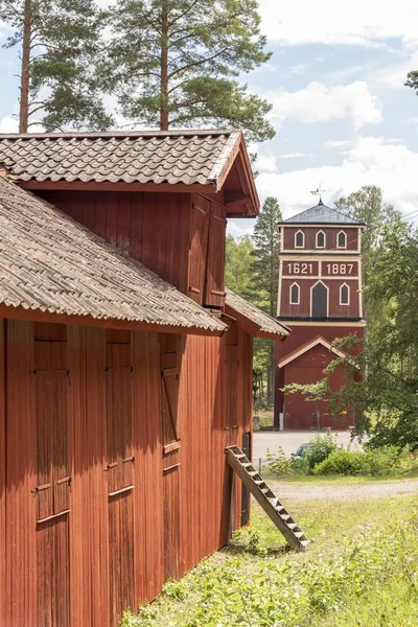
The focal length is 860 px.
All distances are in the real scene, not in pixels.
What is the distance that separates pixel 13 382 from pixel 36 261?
139 centimetres

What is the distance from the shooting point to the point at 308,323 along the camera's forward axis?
52281mm

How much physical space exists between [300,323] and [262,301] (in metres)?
13.2

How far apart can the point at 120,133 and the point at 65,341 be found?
6.96m

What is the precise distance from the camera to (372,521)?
55.0 ft

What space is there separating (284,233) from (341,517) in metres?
35.1

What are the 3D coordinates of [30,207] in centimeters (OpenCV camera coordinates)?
(-252, -150, 1211)

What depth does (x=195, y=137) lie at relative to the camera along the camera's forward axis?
14570mm

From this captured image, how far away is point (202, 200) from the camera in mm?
14062

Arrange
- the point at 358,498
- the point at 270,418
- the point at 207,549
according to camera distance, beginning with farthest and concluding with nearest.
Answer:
the point at 270,418
the point at 358,498
the point at 207,549

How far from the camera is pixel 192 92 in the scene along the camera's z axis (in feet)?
94.9

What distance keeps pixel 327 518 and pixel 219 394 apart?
4.94 meters

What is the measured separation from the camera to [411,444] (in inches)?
1022

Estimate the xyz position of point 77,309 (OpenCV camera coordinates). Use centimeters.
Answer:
(-119, -3, 780)

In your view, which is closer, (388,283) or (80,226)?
(80,226)

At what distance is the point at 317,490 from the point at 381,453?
795 cm

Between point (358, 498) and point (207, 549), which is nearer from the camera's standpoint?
point (207, 549)

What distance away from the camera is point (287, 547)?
15969 millimetres

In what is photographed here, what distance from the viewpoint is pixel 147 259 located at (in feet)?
44.1

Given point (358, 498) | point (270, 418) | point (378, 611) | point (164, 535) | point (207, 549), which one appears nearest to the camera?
point (378, 611)

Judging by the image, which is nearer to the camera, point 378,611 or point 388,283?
point 378,611

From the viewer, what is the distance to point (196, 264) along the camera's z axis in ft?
45.2

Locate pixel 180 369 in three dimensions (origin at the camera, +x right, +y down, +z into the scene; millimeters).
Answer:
(-439, 853, 13070)
